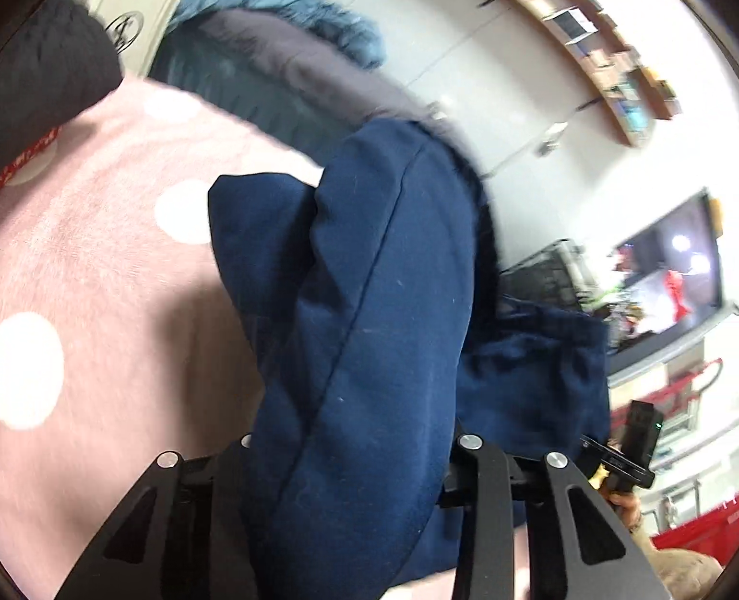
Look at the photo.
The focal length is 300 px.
Of the two, the spot at pixel (286, 251) and the spot at pixel (134, 339), the one nearest the camera is the spot at pixel (286, 251).
The camera is separated from the spot at pixel (210, 147) by 0.238 metres.
The distance between the lens and the spot at pixel (541, 287) is 1.155 metres.
The camera is separated from the spot at pixel (143, 429) by 0.112 metres.
The vector from the spot at pixel (286, 251) to the spot at pixel (541, 287) has a length of 1.324 metres.
